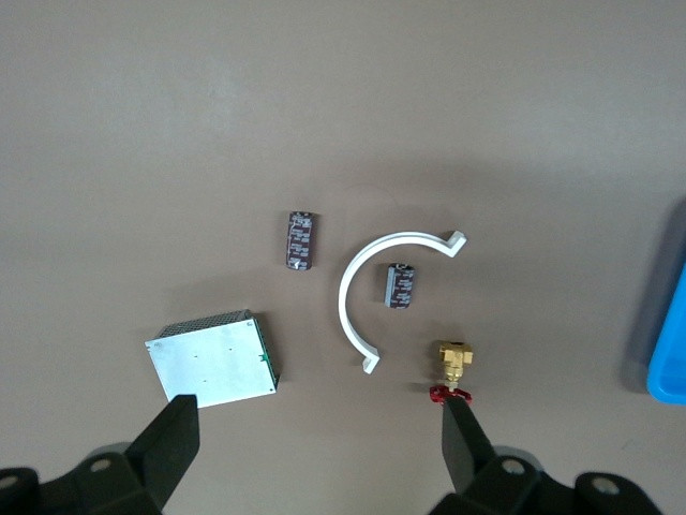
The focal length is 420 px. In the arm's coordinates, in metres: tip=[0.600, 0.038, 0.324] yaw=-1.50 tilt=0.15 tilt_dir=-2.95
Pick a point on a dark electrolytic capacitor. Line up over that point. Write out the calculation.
Dark electrolytic capacitor: at (401, 274)
Where the gripper would land: (332, 248)
Error right in the picture ≈ 0.077 m
Error up in the picture ≈ -0.026 m
Picture right, in the arm's axes = (cos(yaw), sin(yaw)) = (cos(-1.50), sin(-1.50)) = (0.071, -0.997)
Picture up, in the arm's axes = (-sin(yaw), cos(yaw)) = (0.997, 0.071)
Move = error right * picture right + error up * picture up = 0.077 * (0.071, -0.997) + (-0.026) * (0.997, 0.071) = (-0.020, -0.079) m
Target = tip + move = (0.600, 0.038) + (-0.020, -0.079) = (0.580, -0.041) m
Distance to move = sqrt((-0.020)^2 + (-0.079)^2) = 0.081 m
Lined up before moving (within 0.02 m)? 0.081 >= 0.02, so no
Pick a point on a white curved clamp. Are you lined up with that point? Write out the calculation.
White curved clamp: at (448, 247)
Where the gripper would land: (332, 248)
Error right in the picture ≈ 0.130 m
Error up in the picture ≈ 0.004 m
Picture right, in the arm's axes = (cos(yaw), sin(yaw)) = (cos(-1.50), sin(-1.50)) = (0.071, -0.997)
Picture up, in the arm's axes = (-sin(yaw), cos(yaw)) = (0.997, 0.071)
Move = error right * picture right + error up * picture up = 0.130 * (0.071, -0.997) + 0.004 * (0.997, 0.071) = (0.013, -0.129) m
Target = tip + move = (0.600, 0.038) + (0.013, -0.129) = (0.613, -0.091) m
Distance to move = sqrt(0.013^2 + (-0.129)^2) = 0.130 m
Lined up (within 0.02 m)? 0.130 >= 0.02, so no
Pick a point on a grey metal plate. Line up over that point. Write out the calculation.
Grey metal plate: at (218, 364)
Where the gripper would land: (332, 248)
Error right in the picture ≈ -0.135 m
Error up in the picture ≈ -0.127 m
Picture right, in the arm's axes = (cos(yaw), sin(yaw)) = (cos(-1.50), sin(-1.50)) = (0.071, -0.997)
Picture up, in the arm's axes = (-sin(yaw), cos(yaw)) = (0.997, 0.071)
Move = error right * picture right + error up * picture up = -0.135 * (0.071, -0.997) + (-0.127) * (0.997, 0.071) = (-0.136, 0.126) m
Target = tip + move = (0.600, 0.038) + (-0.136, 0.126) = (0.464, 0.164) m
Distance to move = sqrt((-0.136)^2 + 0.126^2) = 0.185 m
Lined up before moving (within 0.02 m)? 0.185 >= 0.02, so no
